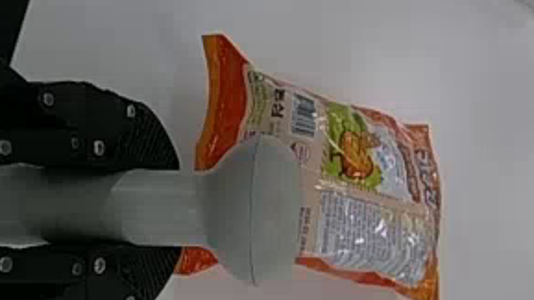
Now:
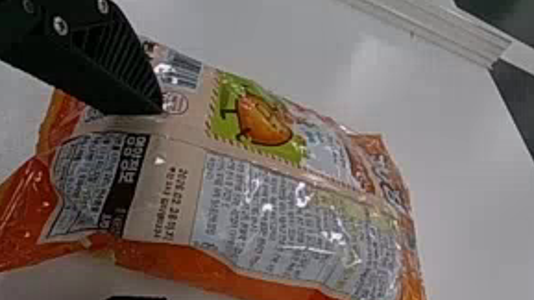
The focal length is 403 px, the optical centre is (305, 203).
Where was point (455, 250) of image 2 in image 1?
[466, 219]
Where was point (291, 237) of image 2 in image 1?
[372, 249]
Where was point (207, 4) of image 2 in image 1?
out of view
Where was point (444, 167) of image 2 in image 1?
[474, 140]
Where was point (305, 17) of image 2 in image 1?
out of view
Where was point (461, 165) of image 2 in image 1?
[488, 137]
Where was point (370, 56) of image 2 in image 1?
[433, 13]
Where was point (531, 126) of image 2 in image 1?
out of view
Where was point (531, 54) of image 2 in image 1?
out of view
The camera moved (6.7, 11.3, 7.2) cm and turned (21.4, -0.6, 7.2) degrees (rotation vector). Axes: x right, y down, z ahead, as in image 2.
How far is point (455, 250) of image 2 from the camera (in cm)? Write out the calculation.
Match in image 1: (466, 219)
Lens distortion: small
With the camera's turn undone = (466, 219) rotated by (-21.4, 0.6, -7.2) degrees = (495, 356)
Shift in y = 356 − 250 = 106 px
Pixels from centre = 356 − 203 = 153 px
Depth = (focal length × move down − pixels from centre × move ahead) / shift = (403 × 11.3 − 153 × 7.2) / 106 = (4553.9 − 1101.6) / 106 = 3452.3 / 106 = 32.6 cm
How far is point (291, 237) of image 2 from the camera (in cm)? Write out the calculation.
Match in image 1: (372, 249)
Lens distortion: small
With the camera's turn undone = (372, 249) rotated by (-21.4, 0.6, -7.2) degrees = (401, 405)
Shift in y = 405 − 237 = 168 px
Pixels from centre = 405 − 203 = 202 px
Depth = (focal length × move down − pixels from centre × move ahead) / shift = (403 × 11.3 − 202 × 7.2) / 168 = (4553.9 − 1454.4) / 168 = 3099.5 / 168 = 18.4 cm
